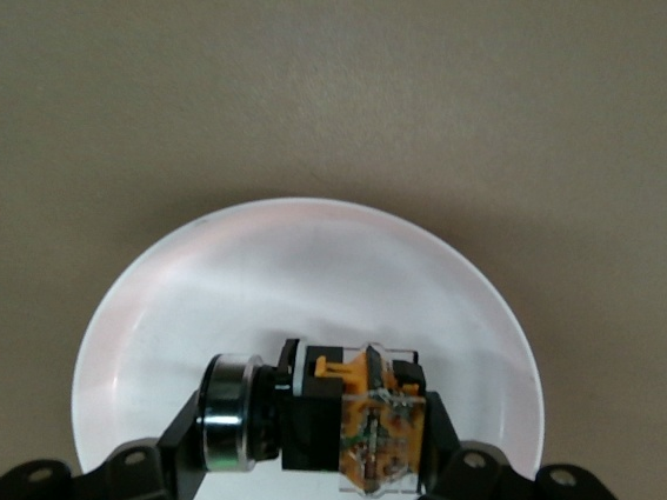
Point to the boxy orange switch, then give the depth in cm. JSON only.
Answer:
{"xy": [353, 415], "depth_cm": 12.8}

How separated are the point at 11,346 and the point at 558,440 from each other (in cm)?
24.2

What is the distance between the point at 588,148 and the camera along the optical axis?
169 mm

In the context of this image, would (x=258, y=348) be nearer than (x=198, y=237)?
No

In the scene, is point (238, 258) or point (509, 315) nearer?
point (509, 315)

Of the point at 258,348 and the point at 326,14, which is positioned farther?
the point at 258,348

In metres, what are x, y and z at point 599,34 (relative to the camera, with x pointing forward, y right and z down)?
(0.162, 0.098, -0.079)

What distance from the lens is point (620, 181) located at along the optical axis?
0.560 feet

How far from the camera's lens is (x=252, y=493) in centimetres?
20.6

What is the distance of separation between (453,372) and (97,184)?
0.542ft

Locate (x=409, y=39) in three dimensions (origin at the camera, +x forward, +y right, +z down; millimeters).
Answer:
(168, 29, -79)

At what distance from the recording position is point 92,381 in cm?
18.5

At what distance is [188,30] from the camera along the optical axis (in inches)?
6.82

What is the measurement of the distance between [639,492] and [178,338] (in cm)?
21.1

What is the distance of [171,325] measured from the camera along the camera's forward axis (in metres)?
0.192

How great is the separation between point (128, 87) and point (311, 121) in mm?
73

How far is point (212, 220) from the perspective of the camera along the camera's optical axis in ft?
0.542

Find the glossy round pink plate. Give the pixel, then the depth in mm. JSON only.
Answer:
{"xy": [312, 280], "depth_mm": 185}

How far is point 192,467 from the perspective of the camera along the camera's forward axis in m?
0.132
